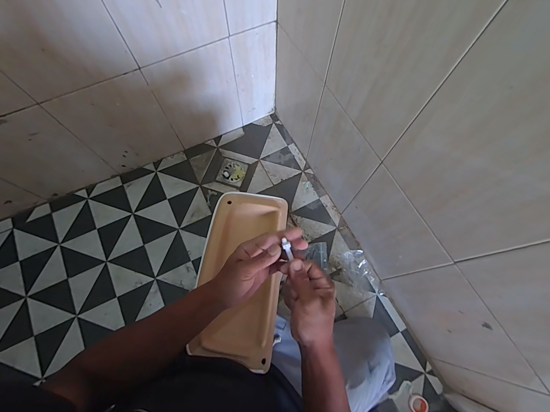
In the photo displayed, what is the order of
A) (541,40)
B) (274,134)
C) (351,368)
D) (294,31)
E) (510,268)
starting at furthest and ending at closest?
(274,134) → (294,31) → (351,368) → (510,268) → (541,40)

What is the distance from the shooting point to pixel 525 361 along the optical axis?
0.481 meters

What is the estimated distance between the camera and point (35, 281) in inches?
35.15

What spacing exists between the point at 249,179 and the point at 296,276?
2.261 ft

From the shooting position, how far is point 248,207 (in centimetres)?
65.9

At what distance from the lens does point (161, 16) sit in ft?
2.028

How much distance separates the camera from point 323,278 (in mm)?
408

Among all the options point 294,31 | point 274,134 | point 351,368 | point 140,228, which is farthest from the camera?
point 274,134

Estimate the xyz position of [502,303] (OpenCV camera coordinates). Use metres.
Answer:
(0.398, 0.170, 0.471)

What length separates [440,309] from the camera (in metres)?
0.663

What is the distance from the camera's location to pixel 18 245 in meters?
0.939

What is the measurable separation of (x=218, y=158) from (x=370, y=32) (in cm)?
71.7

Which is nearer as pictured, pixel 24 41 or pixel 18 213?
pixel 24 41

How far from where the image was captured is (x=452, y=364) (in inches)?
28.75

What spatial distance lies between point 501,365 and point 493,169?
17.95 inches

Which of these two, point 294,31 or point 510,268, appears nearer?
point 510,268

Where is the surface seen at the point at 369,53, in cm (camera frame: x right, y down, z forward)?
(17.4, -28.2, 49.7)

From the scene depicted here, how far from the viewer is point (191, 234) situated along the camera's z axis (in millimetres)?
954

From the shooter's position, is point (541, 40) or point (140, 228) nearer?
point (541, 40)

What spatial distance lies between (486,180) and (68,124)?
97.6cm

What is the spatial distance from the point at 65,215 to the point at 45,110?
438mm

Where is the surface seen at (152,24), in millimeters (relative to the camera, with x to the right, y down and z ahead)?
(-284, -422, 624)

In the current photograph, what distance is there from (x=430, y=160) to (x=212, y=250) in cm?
47.0
